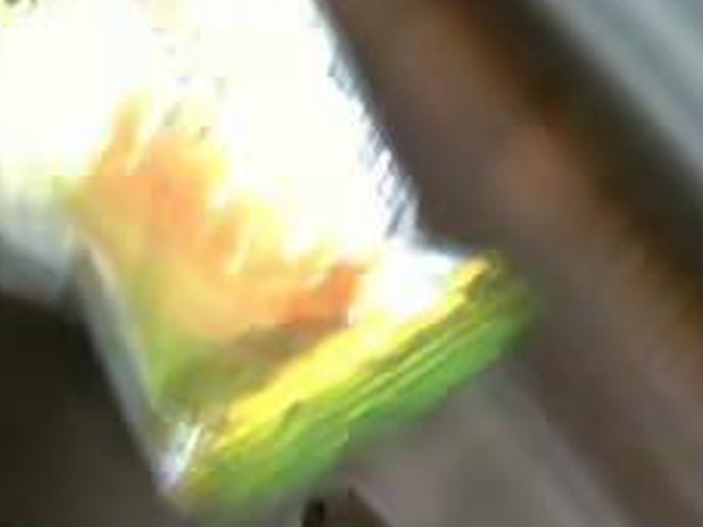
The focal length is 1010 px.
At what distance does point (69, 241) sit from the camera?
0.369 feet

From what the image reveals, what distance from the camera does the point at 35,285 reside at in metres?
0.12

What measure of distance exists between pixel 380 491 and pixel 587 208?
2.13 inches

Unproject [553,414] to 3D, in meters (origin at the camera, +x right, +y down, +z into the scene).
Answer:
(0.027, 0.021, 0.152)

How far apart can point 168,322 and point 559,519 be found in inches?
2.63

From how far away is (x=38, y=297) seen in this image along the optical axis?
0.412ft

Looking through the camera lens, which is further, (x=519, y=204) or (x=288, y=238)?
(x=519, y=204)

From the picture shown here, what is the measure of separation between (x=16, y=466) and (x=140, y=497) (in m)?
0.02

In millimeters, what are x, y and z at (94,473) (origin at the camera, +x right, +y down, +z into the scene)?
(-33, 26, 124)

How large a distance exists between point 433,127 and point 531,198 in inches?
0.72

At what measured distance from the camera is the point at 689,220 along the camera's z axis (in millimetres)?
167

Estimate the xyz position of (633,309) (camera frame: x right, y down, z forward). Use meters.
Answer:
(0.040, 0.006, 0.160)

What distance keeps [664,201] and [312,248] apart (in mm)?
71

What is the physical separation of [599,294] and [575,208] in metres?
0.01

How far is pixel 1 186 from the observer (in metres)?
0.11

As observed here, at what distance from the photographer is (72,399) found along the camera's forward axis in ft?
0.41

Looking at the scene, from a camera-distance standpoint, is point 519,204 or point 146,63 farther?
point 519,204

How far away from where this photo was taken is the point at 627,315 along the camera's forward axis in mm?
159

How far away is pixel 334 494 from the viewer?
5.39 inches

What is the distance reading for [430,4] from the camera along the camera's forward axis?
157mm
